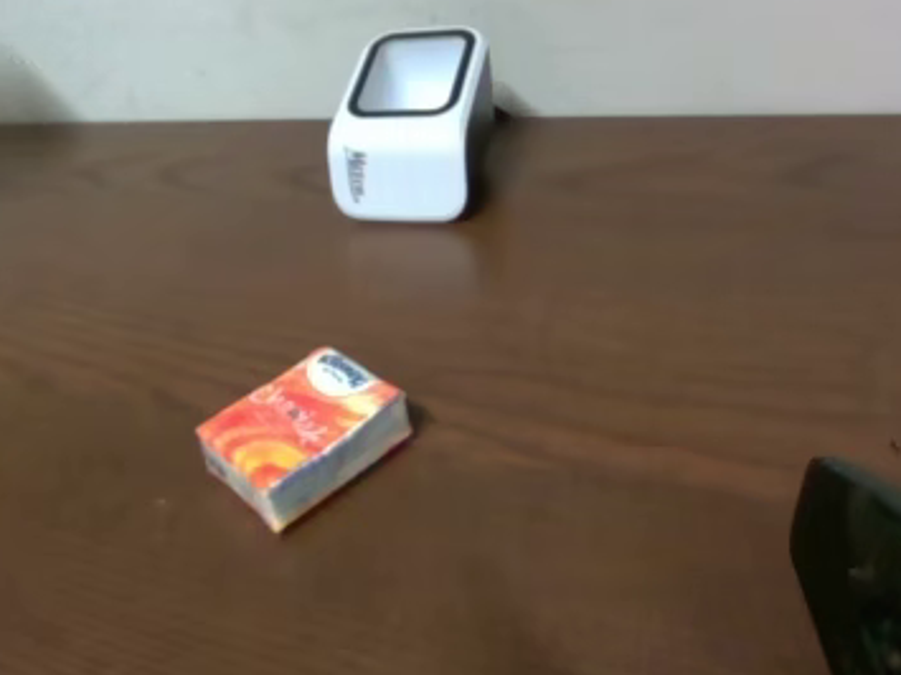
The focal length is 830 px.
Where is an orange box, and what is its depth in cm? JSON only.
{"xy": [293, 442], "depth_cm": 32.2}
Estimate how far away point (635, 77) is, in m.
0.583
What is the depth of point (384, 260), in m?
0.481
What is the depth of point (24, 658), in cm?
29.0
